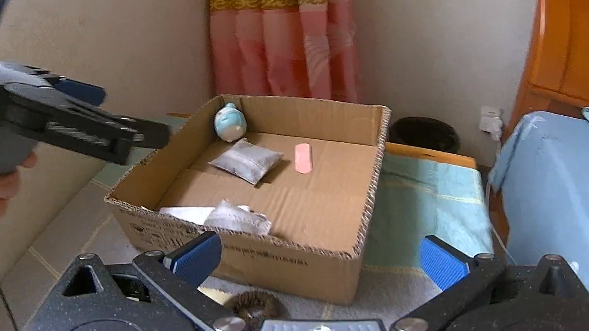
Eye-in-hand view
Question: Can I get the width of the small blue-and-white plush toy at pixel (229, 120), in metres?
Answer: 0.047 metres

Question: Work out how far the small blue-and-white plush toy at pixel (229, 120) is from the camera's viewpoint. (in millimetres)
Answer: 417 millimetres

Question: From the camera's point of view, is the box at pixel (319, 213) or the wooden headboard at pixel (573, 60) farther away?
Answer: The wooden headboard

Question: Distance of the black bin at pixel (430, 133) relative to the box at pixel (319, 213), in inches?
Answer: 35.7 inches

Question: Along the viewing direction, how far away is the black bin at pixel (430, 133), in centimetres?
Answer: 111.9 centimetres

